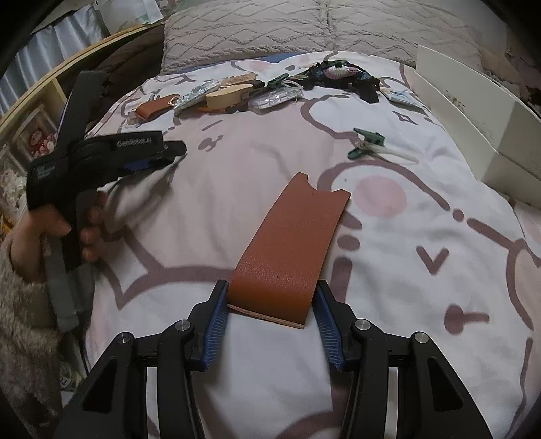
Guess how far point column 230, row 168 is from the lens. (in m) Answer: 0.183 m
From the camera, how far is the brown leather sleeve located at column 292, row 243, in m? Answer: 0.120 m
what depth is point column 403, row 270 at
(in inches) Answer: 4.4 in
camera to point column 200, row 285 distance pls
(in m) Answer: 0.122 m
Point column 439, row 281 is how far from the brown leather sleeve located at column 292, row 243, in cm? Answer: 10.2 cm
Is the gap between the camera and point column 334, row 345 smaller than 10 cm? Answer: Yep
